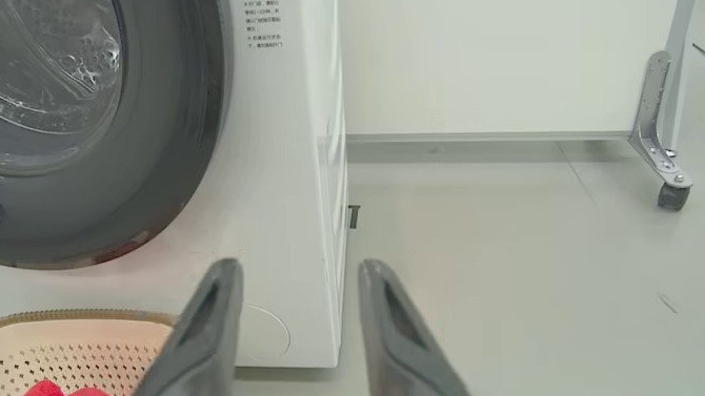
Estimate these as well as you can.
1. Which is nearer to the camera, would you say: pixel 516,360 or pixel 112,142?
Pixel 112,142
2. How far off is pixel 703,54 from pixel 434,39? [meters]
About 1.098 m
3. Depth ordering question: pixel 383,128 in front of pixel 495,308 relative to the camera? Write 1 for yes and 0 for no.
0
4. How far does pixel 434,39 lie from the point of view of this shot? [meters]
About 0.986 m
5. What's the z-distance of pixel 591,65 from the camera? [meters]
About 1.002 m
